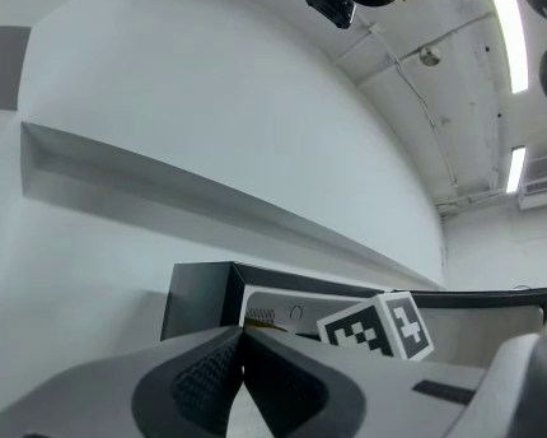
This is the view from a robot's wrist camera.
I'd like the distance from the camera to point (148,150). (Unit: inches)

It's 15.8 inches away.

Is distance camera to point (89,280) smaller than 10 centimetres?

nope

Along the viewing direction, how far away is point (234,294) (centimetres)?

The camera is 19.2 centimetres from point (234,294).

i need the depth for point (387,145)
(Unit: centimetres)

The camera is 169.9 centimetres from point (387,145).

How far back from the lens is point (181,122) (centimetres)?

The depth is 47.7 centimetres.

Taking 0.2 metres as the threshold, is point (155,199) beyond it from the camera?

yep

